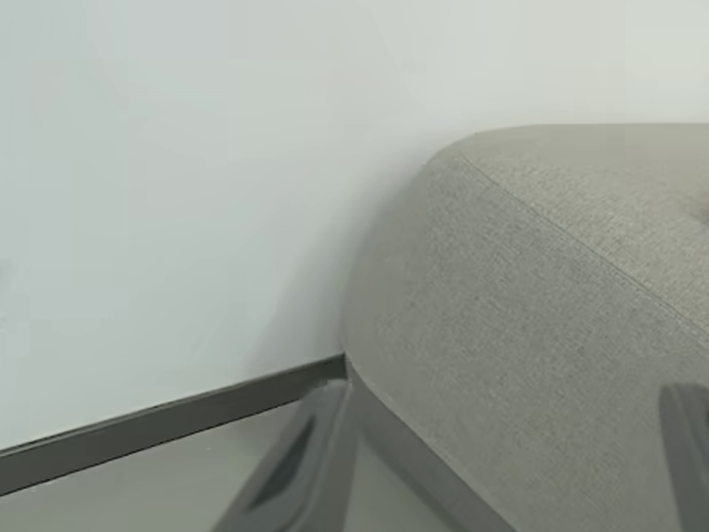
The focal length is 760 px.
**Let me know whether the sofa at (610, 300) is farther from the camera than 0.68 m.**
nope

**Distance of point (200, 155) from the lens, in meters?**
Roughly 0.564 m.

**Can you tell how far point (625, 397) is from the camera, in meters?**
Roughly 0.478 m from the viewpoint.

